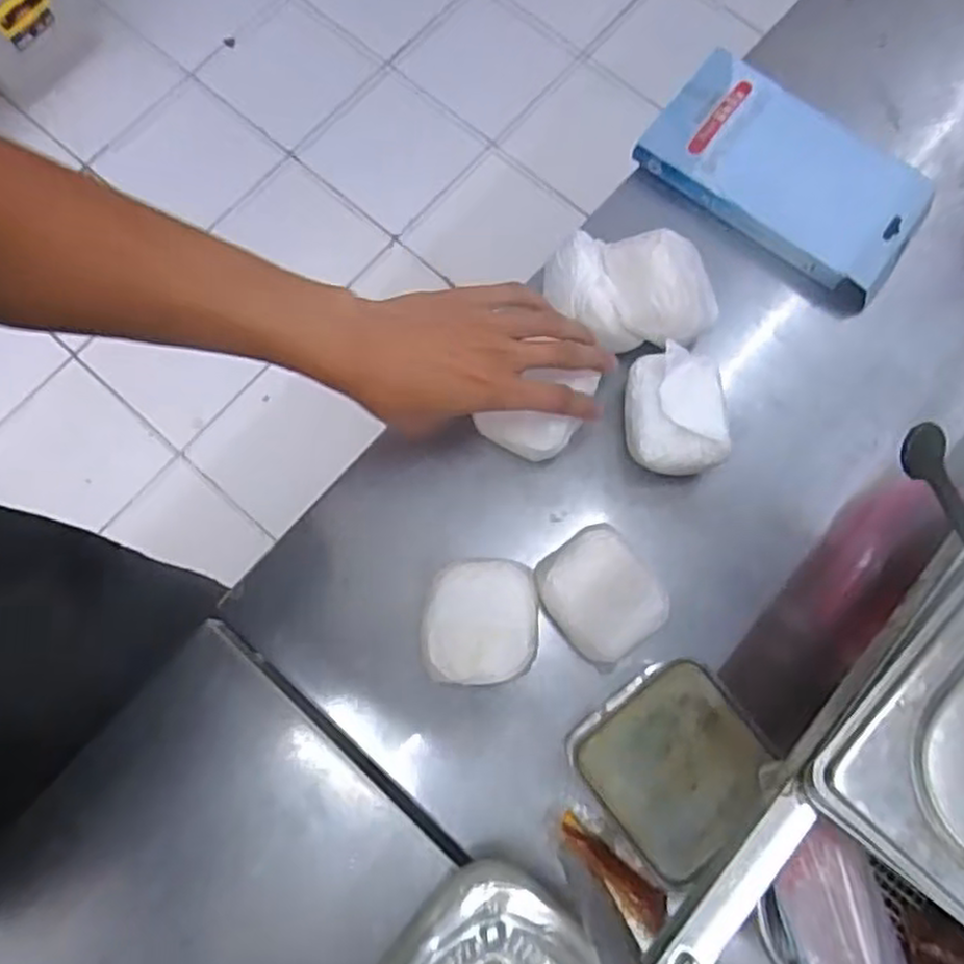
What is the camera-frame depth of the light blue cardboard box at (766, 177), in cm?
58.7
